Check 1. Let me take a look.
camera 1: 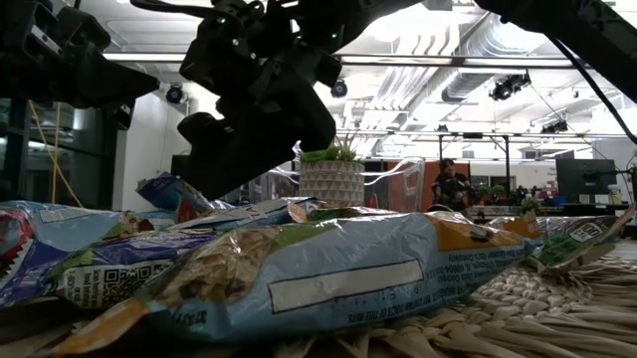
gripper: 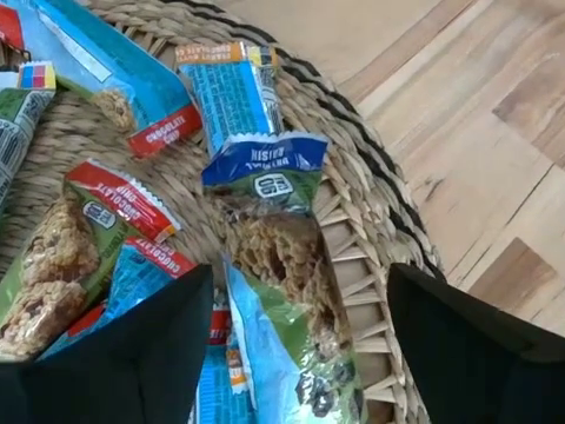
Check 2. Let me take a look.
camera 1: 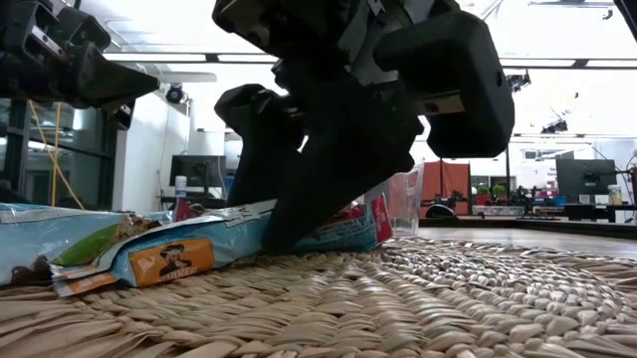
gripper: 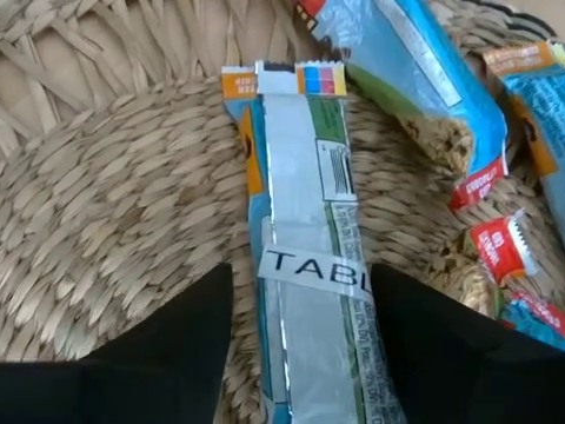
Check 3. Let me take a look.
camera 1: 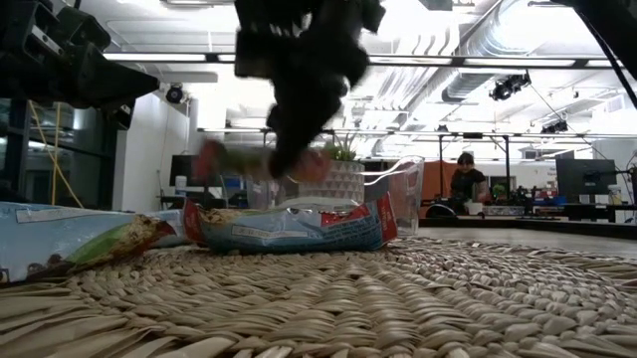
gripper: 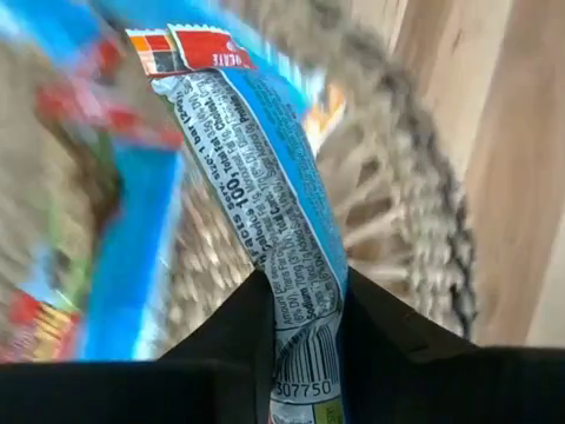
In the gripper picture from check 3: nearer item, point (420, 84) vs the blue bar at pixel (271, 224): the blue bar at pixel (271, 224)
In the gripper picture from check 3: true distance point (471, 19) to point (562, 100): 5.3 cm
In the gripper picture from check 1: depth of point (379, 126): 17.7 cm
